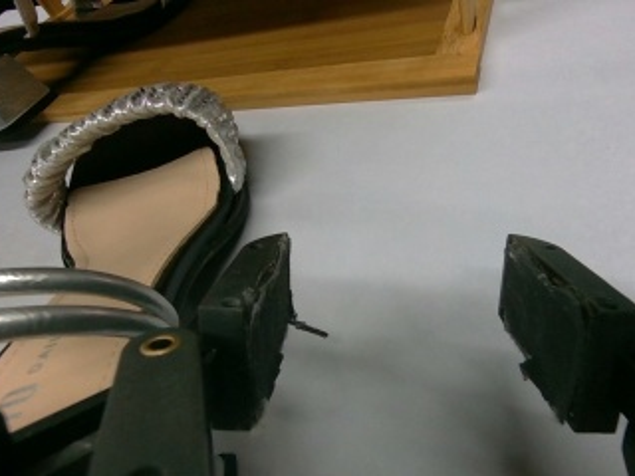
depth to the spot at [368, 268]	14.8 centimeters.
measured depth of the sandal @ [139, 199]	19.4 centimeters.
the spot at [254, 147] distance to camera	21.7 centimeters.
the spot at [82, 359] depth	10.5 centimeters.
